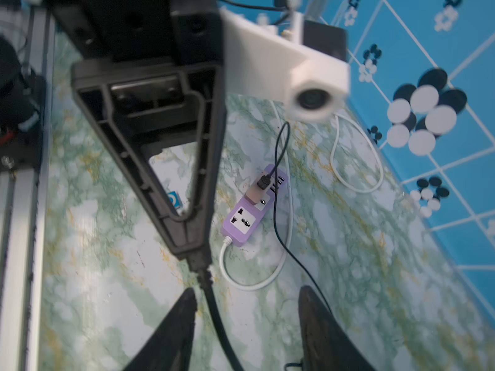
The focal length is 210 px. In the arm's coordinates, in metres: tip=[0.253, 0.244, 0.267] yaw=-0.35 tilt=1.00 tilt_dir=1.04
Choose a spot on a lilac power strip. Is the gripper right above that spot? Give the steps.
Lilac power strip: pixel (241, 222)
Where the gripper would land: (195, 304)
Gap right in the image ≈ 0.062 m
Gap up in the image ≈ 0.115 m
Image right, in the arm's axes = (cos(yaw), sin(yaw)) = (cos(-0.35), sin(-0.35)) = (0.939, -0.343)
Image up, in the arm's axes = (-sin(yaw), cos(yaw)) = (0.343, 0.939)
Move = gap right × image right + gap up × image up = 0.062 × (0.939, -0.343) + 0.115 × (0.343, 0.939) = (0.098, 0.087) m
Goal = tip + move = (0.253, 0.244) + (0.098, 0.087) = (0.351, 0.331) m
Length of the move = √(0.098² + 0.087²) = 0.131 m
Lined up (within 0.02 m)? 0.131 ≥ 0.02, so no
